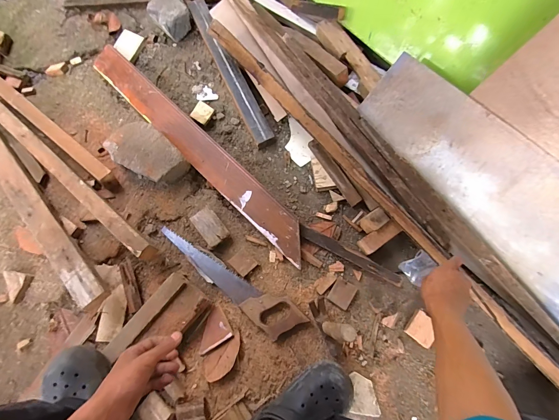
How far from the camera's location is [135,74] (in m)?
0.882

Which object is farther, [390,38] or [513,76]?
[390,38]

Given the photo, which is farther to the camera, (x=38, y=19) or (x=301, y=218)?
(x=38, y=19)

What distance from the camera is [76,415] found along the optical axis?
35.0 centimetres

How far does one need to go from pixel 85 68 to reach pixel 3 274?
65.5 centimetres

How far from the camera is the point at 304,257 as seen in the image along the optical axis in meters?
0.734

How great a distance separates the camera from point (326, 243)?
73.0 cm

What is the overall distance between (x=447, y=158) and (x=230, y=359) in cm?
68.0

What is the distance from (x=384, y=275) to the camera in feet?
2.292

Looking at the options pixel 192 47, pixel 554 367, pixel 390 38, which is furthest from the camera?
pixel 192 47

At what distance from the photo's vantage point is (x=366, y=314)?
2.303 ft

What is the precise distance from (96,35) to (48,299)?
2.835 feet

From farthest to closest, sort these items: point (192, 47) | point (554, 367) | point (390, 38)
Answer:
1. point (192, 47)
2. point (390, 38)
3. point (554, 367)

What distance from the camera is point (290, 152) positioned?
0.830m

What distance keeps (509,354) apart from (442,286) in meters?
0.336

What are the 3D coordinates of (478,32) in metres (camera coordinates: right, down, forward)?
(0.452, -0.402, 0.668)

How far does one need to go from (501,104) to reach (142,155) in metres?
0.839

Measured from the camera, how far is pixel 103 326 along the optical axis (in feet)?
2.336

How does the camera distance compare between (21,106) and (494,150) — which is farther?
(21,106)

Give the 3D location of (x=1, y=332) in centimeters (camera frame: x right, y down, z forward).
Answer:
(-66.8, 29.5, 70.9)

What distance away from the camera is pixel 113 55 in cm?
90.9

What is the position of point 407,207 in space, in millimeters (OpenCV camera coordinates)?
(313, -6, 722)

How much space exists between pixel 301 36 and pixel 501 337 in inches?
37.25
